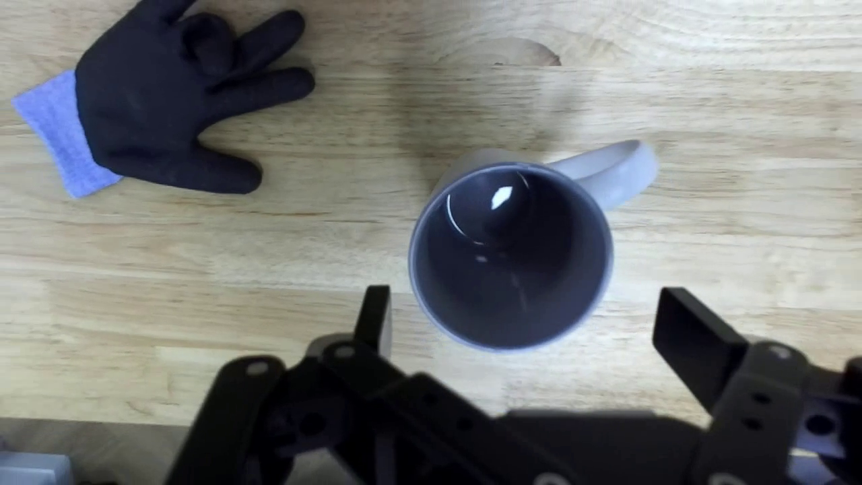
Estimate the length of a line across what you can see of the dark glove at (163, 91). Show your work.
Real span ≈ 12.5 cm
Edges: (76, 83), (281, 104)
Span in pixels = sqrt((281 - 76)^2 + (104 - 83)^2) = 206 px
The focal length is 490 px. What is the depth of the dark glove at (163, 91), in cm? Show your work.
Distance from the camera = focal length * real span / span in pixels = 490 * 12.5 / 206 = 29.7 cm
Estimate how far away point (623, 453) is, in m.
0.087
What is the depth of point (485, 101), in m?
0.306
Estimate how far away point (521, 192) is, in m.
0.298
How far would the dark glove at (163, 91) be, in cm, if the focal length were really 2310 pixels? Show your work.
Distance from the camera = focal length * real span / span in pixels = 2310 * 12.5 / 206 = 140.2 cm
